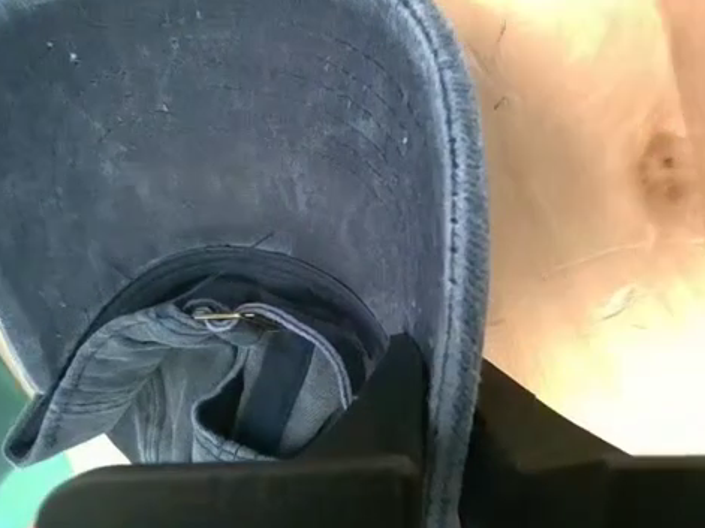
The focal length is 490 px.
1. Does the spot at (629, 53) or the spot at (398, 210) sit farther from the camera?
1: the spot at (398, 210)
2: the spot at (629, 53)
1
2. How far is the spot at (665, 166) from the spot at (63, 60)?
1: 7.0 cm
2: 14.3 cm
2
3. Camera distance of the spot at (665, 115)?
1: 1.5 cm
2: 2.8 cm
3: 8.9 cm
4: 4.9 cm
3
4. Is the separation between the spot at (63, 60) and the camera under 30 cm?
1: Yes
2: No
1
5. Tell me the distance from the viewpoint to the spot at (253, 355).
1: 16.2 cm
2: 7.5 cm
1
